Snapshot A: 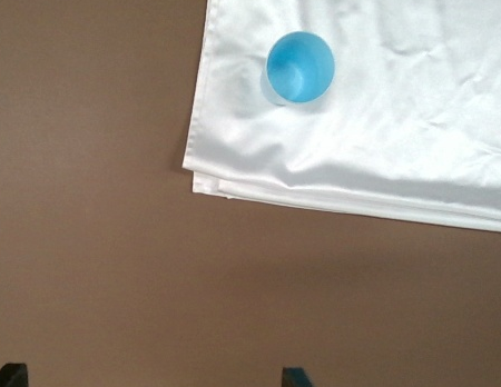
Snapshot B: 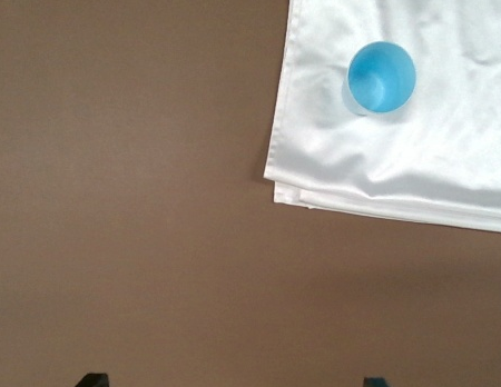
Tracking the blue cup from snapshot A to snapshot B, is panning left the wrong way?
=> yes
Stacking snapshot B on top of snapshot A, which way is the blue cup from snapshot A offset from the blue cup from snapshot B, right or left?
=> left
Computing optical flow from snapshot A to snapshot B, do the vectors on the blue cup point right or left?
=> right
